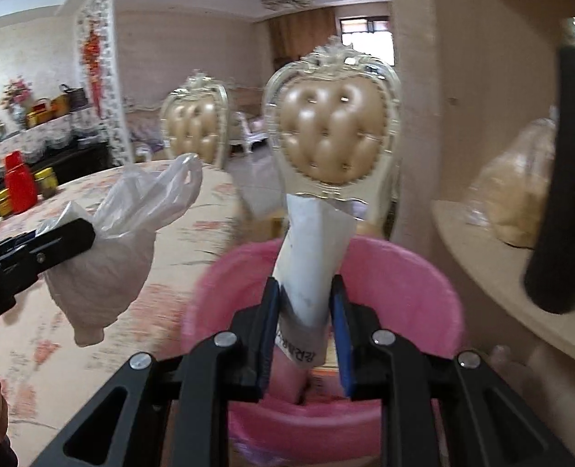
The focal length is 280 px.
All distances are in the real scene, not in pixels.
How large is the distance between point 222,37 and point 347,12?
2.389 m

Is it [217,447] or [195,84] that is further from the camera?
[195,84]

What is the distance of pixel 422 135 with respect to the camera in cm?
32.6

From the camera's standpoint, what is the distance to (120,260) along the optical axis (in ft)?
0.472

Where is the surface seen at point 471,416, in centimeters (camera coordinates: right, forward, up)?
(4.2, 4.5, -4.4)

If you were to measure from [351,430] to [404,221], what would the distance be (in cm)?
33.4

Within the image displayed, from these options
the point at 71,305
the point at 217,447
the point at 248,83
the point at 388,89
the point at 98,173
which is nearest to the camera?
the point at 217,447

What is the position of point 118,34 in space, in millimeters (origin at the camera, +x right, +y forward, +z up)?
(-2266, 2483, 2507)

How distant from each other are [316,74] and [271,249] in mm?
830

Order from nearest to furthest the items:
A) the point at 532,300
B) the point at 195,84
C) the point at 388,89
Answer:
1. the point at 532,300
2. the point at 388,89
3. the point at 195,84

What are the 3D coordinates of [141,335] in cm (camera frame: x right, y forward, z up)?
(-14.0, 23.2, -9.9)

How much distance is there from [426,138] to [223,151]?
114.2 centimetres

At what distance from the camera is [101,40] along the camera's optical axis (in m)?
1.794

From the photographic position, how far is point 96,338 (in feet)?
0.467

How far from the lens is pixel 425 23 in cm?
24.2

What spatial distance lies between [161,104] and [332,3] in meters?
3.340

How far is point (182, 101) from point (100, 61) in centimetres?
168.9

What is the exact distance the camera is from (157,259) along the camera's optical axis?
13.80 inches

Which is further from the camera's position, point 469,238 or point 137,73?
point 137,73

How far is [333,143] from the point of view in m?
0.899

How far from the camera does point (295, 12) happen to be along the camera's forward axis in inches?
171.64

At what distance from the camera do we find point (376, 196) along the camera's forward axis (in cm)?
90.8
